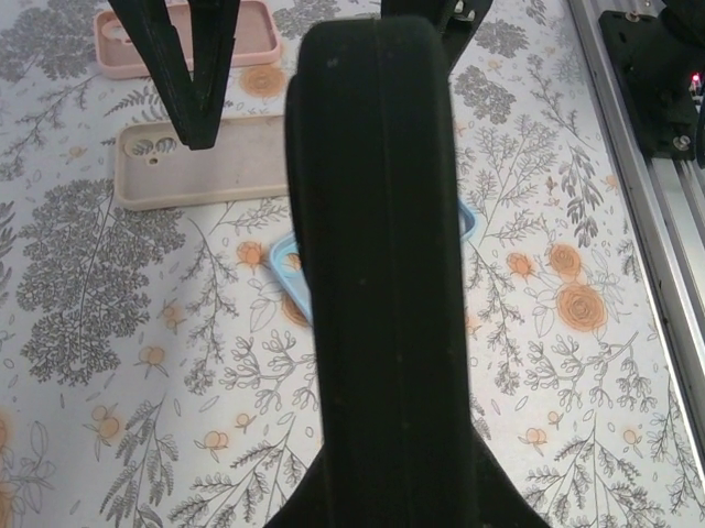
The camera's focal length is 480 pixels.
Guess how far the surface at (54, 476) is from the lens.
28.3 cm
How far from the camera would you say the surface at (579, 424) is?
31.0 cm
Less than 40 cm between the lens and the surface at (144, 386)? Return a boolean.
true
